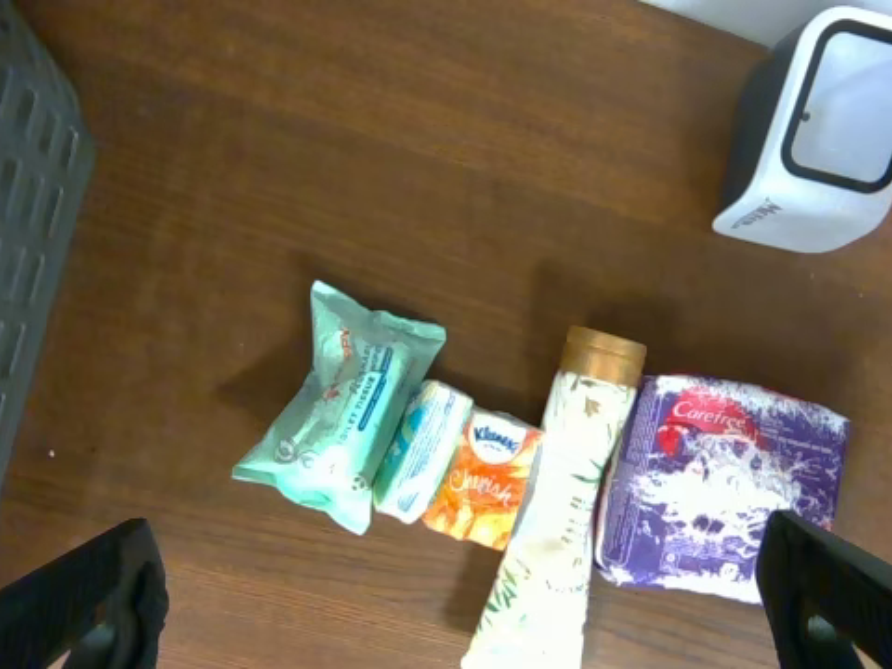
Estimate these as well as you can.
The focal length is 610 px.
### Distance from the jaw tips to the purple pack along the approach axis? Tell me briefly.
20 cm along the approach axis.

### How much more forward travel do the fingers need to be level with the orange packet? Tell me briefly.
Close to 20 cm.

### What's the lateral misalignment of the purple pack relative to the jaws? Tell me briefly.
It's 15 cm to the right.

